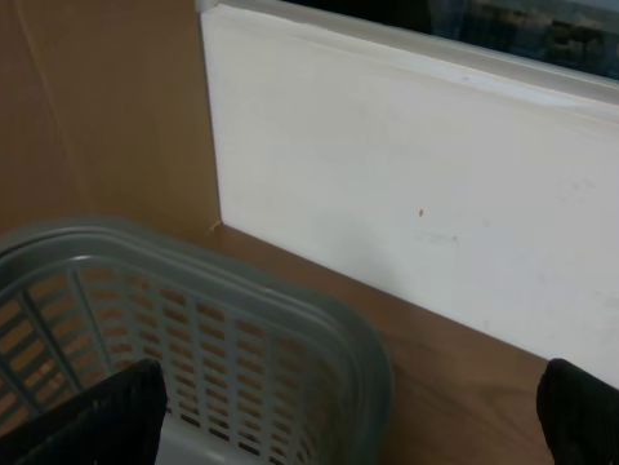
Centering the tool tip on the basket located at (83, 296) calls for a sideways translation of 0.221 metres left.
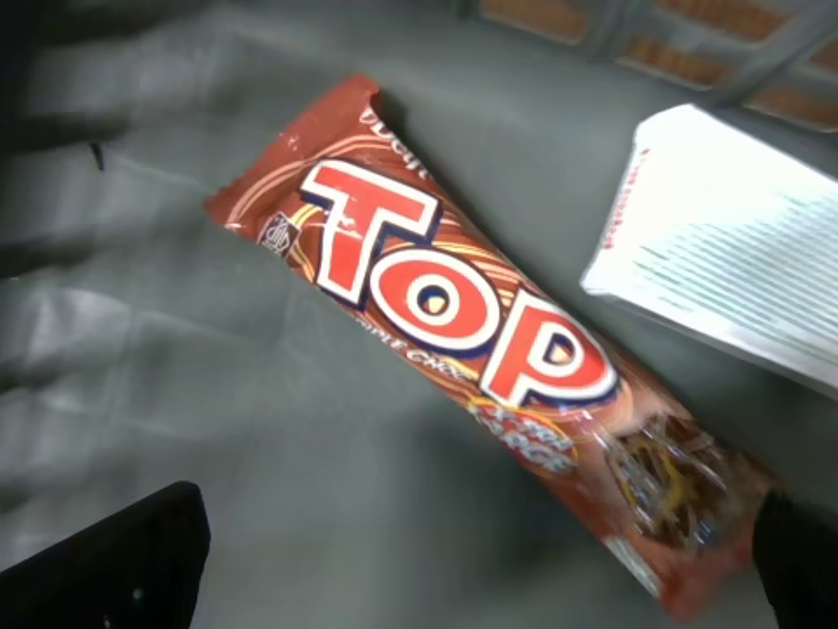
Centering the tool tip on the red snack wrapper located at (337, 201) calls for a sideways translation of 0.033 metres left.
